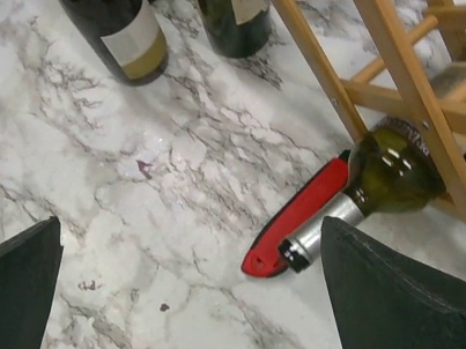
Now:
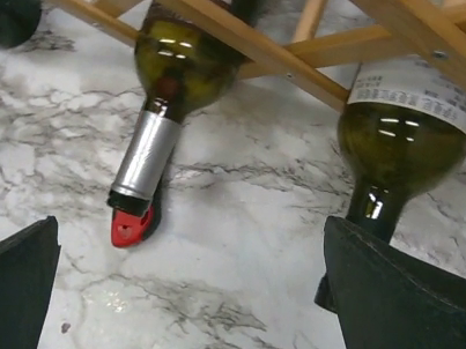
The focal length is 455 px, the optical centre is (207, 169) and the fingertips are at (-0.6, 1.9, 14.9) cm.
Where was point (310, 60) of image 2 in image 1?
out of view
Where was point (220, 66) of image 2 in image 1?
[422, 194]
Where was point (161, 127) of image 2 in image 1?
[351, 213]
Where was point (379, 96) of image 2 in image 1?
out of view
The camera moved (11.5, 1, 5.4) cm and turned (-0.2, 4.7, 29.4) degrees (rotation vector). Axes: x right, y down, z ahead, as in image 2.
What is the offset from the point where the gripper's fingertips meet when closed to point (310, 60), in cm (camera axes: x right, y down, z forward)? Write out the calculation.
In image 1: out of view, so can't triangulate
Depth ≈ 27.7 cm
Right of the camera = (x − centre x) × depth ÷ focal length = (310 − 207) × 27.7 ÷ 455 = 6.3 cm
Down from the camera = (y − centre y) × depth ÷ focal length = (60 − 169) × 27.7 ÷ 455 = -6.6 cm
Offset = (right, down, depth) − fingertips = (6.3, -6.6, 27.7) − (-0.6, 1.9, 14.9) = (6.9, -8.5, 12.8) cm
Between the fingers? no
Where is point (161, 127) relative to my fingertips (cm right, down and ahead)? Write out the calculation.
In image 1: (351, 213)
Lens distortion: small
Corrected for the turn = (351, 213) rotated by (0.2, -4.7, -29.4) degrees = (315, 145)
Parallax in x = 315 − 161 = 154 px
Pixels from centre = 315 − 207 = 108 px
Depth = (focal length × move right − pixels from centre × move ahead) ÷ parallax = (455 × 11.5 − 108 × 5.4) ÷ 154 = (5232.5 − 583.2) ÷ 154 = 4649.3 ÷ 154 = 30.2 cm
Right of the camera = (x − centre x) × depth ÷ focal length = (161 − 207) × 30.2 ÷ 455 = -3.1 cm
Down from the camera = (y − centre y) × depth ÷ focal length = (127 − 169) × 30.2 ÷ 455 = -2.8 cm
Offset = (right, down, depth) − fingertips = (-3.1, -2.8, 30.2) − (-0.6, 1.9, 14.9) = (-2.5, -4.7, 15.3) cm
Between the fingers? no
